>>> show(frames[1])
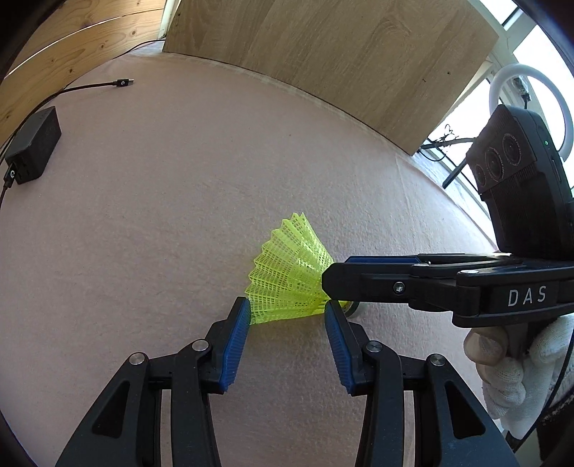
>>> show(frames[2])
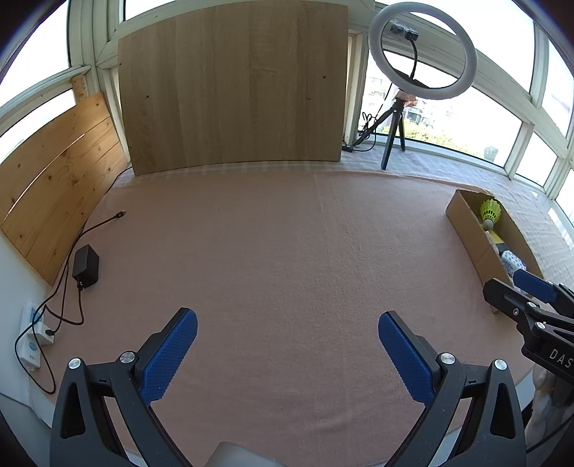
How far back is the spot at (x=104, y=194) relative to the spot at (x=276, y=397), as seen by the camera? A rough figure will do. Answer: How much farther the spot at (x=104, y=194) is than the spot at (x=276, y=397) from the camera: 9 inches.
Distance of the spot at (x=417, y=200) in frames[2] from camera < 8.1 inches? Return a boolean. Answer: False
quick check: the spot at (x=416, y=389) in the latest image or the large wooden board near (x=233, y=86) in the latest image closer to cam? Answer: Looking at the spot at (x=416, y=389) in the latest image and the large wooden board near (x=233, y=86) in the latest image, what sits nearer the lens is the spot at (x=416, y=389) in the latest image.
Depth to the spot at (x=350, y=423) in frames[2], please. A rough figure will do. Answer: The distance between the lens and the spot at (x=350, y=423) in frames[2] is 7 inches.
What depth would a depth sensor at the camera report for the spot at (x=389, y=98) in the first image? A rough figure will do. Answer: The range from the camera to the spot at (x=389, y=98) in the first image is 12 inches.
